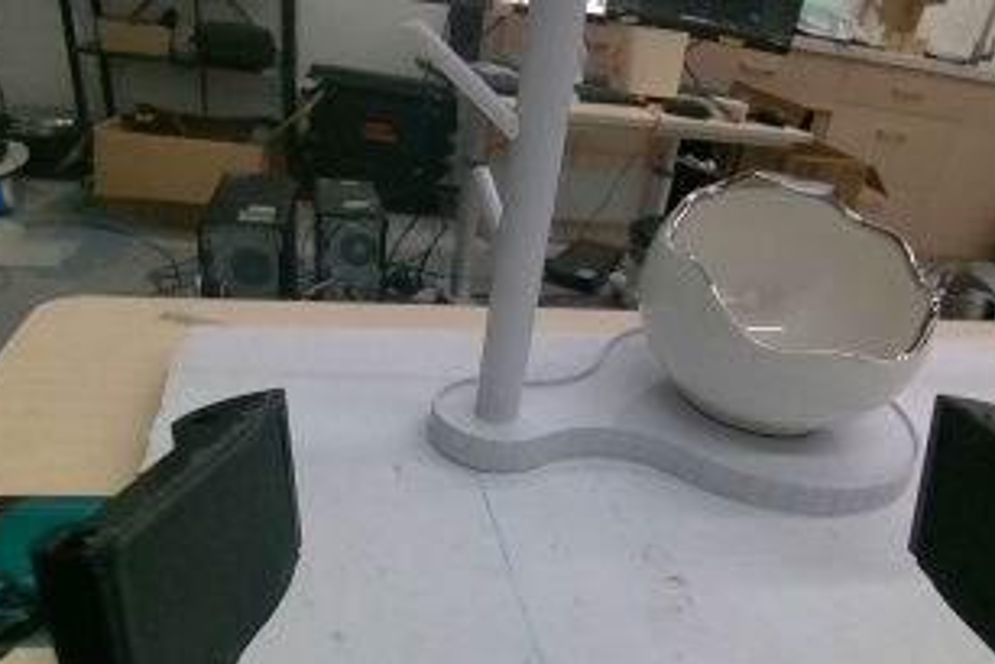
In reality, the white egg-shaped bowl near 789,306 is 12.6 cm wide.
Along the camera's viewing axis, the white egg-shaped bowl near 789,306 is 38.6 cm out.
